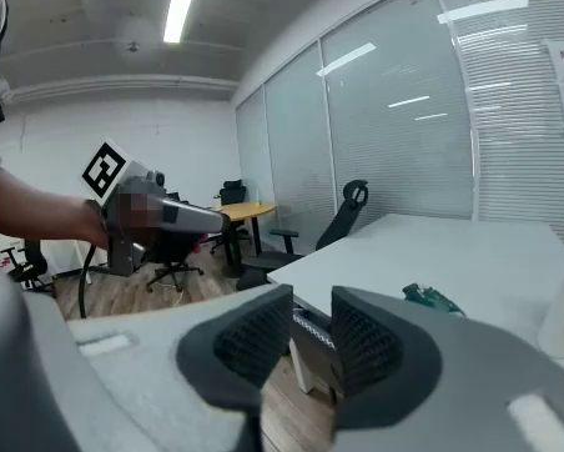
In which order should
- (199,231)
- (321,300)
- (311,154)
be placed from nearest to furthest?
(199,231)
(321,300)
(311,154)

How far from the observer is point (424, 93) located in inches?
30.08

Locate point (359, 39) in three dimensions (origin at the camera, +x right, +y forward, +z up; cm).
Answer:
(57.0, 94.5, 145.6)

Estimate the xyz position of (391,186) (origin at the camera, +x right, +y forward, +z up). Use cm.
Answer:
(77.7, 117.2, 26.5)

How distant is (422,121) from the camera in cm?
84.8

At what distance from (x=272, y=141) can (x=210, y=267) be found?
1.851 m

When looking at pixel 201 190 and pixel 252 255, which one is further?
pixel 201 190

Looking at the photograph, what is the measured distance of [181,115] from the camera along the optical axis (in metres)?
2.736

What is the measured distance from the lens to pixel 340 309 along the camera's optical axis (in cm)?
10.1

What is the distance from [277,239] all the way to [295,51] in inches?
94.74

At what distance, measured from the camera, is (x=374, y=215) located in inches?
53.27

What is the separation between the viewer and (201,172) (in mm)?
3109

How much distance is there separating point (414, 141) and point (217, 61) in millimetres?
3646

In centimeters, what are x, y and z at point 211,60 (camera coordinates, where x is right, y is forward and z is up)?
(-141.8, 257.3, 291.0)

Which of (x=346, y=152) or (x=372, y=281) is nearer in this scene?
(x=372, y=281)

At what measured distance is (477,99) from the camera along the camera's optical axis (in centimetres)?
53.3

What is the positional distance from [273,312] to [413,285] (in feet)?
1.460

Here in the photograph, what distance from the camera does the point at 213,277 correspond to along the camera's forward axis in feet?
7.349

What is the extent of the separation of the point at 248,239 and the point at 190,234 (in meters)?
3.119

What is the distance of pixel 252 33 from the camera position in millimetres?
2070

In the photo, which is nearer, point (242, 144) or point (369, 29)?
point (369, 29)

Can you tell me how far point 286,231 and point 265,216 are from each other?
1.366 metres

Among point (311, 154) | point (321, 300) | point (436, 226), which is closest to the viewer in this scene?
point (321, 300)
